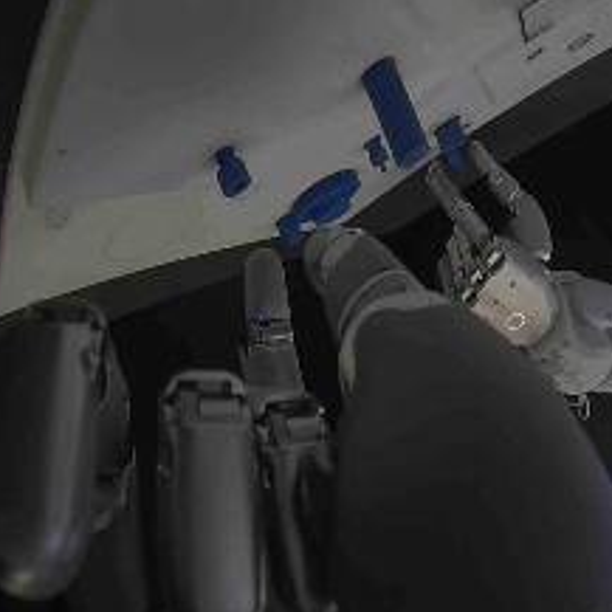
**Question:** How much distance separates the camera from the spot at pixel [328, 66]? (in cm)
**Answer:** That's 15.6 cm.

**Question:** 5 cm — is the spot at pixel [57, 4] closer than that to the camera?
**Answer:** nope

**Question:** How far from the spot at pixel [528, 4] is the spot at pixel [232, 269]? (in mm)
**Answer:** Approximately 405 mm.

